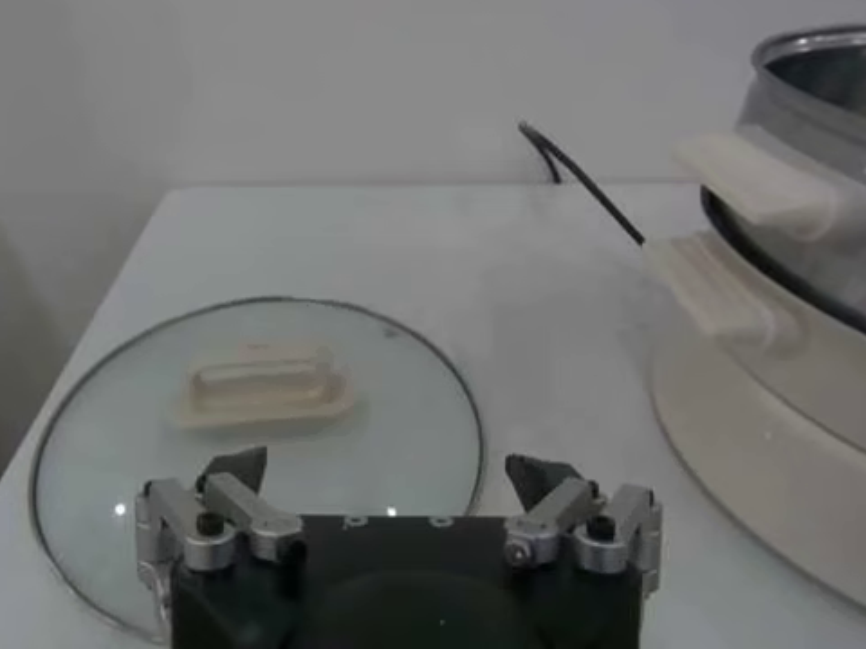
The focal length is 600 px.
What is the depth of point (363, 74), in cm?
60.3
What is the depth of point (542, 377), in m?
0.433
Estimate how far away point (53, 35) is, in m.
0.569
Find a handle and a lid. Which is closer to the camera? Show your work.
Handle: pixel (783, 191), depth ≈ 23.4 cm
Lid: pixel (379, 458), depth ≈ 36.5 cm
Depths: 23.4 < 36.5
Closer to the camera: handle
